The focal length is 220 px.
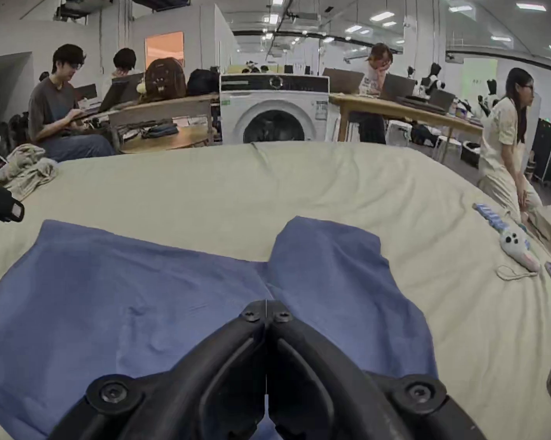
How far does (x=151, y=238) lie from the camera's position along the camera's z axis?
0.314 meters

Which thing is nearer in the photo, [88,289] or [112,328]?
[112,328]

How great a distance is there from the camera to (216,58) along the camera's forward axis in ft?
15.023

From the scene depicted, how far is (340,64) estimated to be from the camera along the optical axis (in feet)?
19.787

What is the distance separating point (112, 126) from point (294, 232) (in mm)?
1526

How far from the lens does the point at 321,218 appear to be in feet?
1.227

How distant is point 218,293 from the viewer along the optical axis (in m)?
0.238

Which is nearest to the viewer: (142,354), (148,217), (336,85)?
(142,354)

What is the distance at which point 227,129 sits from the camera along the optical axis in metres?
1.047

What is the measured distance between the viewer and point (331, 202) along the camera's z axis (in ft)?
1.369

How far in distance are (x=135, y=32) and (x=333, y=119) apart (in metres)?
6.205

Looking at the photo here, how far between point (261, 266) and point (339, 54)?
818.9cm

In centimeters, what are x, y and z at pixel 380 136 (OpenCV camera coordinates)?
(91.5, -70.1, 167.6)

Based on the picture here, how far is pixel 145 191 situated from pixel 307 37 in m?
7.918

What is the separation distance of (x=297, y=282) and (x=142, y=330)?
7.17 inches

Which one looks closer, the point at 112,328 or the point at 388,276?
the point at 112,328

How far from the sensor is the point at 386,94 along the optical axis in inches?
51.74

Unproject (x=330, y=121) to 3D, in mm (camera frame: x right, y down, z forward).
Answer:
(317, -550, 1140)

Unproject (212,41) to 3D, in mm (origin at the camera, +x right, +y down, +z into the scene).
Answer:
(-1542, -4450, 4164)

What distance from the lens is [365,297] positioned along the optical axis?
0.229 meters

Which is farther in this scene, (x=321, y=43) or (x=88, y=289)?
(x=321, y=43)

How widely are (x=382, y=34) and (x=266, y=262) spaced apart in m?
8.813

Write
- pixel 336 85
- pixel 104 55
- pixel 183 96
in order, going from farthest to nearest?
pixel 104 55
pixel 336 85
pixel 183 96
